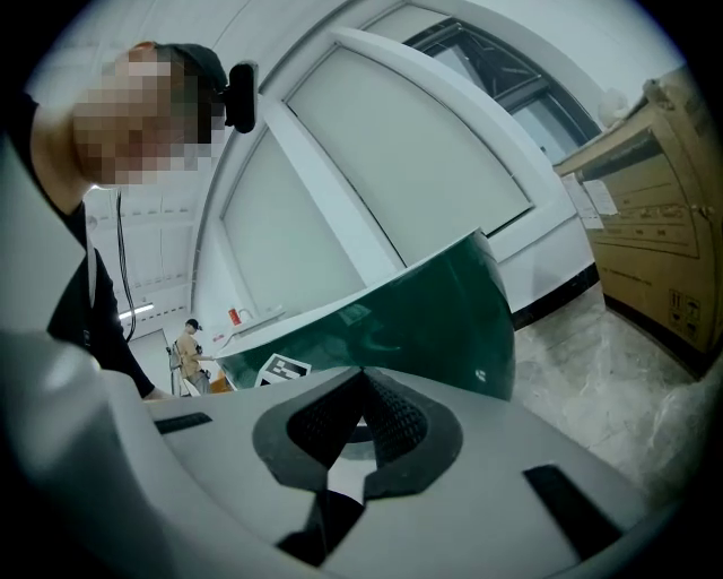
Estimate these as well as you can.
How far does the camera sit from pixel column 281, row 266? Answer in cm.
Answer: Around 154.9 cm.
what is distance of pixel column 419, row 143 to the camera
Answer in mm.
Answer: The depth is 817 mm.
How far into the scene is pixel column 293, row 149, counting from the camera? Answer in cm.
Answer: About 104.6 cm from the camera.
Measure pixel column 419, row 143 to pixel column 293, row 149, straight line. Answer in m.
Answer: roughly 0.914 m
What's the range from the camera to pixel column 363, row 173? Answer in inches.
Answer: Depth: 40.1 in.
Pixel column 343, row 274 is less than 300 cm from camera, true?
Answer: yes
